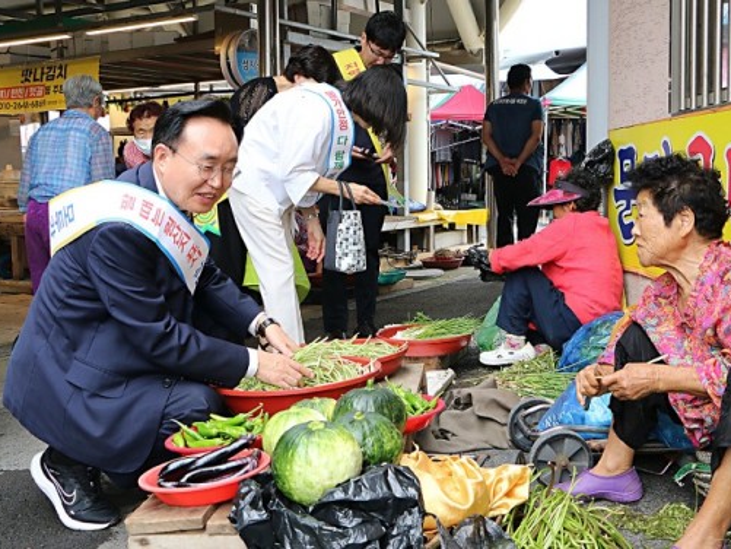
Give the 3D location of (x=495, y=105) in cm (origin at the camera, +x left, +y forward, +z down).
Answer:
(-151, 957, -196)

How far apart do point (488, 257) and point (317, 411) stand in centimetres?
310

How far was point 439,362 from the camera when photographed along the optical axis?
222 inches

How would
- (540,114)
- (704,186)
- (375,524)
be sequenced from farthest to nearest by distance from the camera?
(540,114)
(704,186)
(375,524)

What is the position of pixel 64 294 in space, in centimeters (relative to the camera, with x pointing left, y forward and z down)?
(120, 332, 8)

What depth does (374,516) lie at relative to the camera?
2.34m

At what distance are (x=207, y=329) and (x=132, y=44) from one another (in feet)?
41.6

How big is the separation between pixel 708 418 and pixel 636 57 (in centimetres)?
316

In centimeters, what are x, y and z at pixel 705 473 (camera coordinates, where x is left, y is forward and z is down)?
(-131, 315, 77)

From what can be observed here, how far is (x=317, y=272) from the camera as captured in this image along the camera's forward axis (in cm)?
918

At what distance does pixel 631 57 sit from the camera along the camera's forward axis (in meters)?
5.57

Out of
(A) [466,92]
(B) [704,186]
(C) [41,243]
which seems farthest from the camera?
(A) [466,92]

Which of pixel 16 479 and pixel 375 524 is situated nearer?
pixel 375 524

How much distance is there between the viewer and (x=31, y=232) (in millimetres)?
6438

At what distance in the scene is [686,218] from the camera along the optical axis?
3049 mm

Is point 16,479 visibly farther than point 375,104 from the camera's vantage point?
No

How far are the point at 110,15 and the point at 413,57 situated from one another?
25.2 ft

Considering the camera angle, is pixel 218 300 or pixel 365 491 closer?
pixel 365 491

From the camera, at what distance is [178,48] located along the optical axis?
12.3 m

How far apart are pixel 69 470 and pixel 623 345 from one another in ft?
7.82

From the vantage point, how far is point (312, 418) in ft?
9.45

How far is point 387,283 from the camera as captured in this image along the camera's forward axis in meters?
10.1

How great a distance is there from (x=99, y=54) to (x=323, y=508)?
41.7 feet
